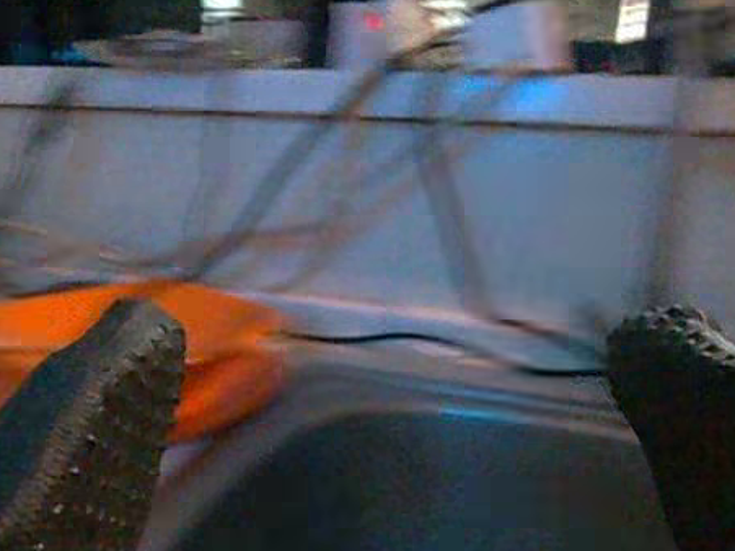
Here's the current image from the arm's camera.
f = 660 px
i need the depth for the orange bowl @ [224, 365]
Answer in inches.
15.7 inches

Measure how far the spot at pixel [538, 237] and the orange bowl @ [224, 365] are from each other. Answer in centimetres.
24.4 centimetres

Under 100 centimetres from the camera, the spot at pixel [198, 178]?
yes

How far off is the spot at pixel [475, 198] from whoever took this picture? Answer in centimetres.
49.2 centimetres

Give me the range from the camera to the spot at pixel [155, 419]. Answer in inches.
3.3 inches

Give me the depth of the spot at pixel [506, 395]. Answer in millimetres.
467 millimetres

